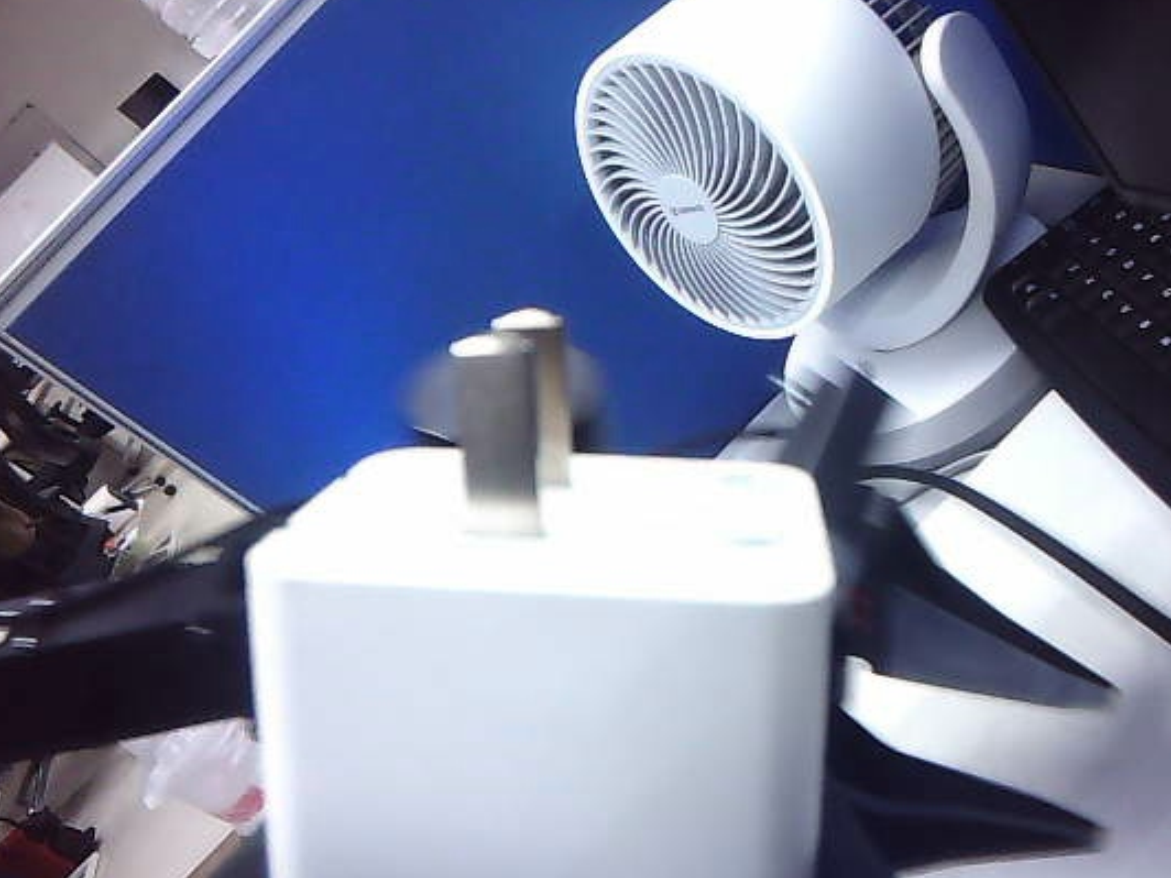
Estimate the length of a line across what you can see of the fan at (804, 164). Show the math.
Physical size ≈ 22.5 cm
Edge pixels: (653, 278), (983, 31)
Size in pixels = √((983 − 653)² + (278 − 31)²) = 412 px
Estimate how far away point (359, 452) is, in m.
0.68
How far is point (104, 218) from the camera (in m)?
0.59
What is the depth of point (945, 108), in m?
0.52
